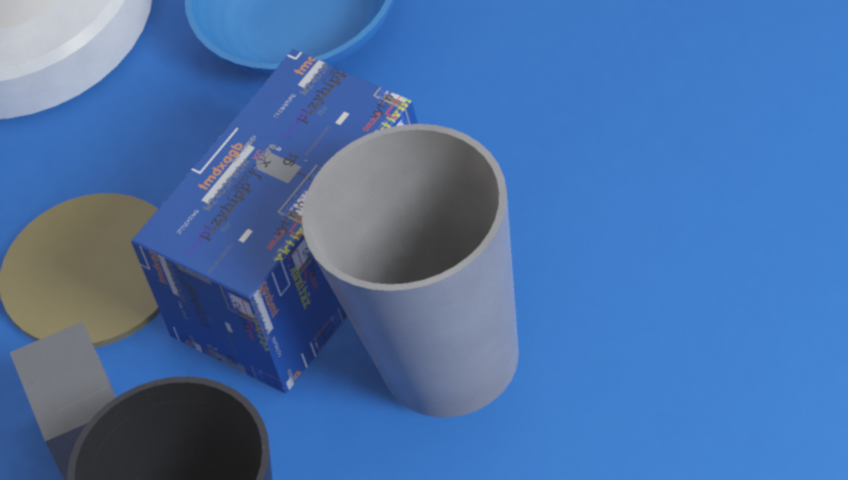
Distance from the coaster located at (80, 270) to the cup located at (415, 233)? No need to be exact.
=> 0.2 m
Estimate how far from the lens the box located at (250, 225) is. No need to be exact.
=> 1.4 m
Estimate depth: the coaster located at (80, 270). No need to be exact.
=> 1.5 m
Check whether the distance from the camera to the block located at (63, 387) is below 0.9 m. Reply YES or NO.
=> NO
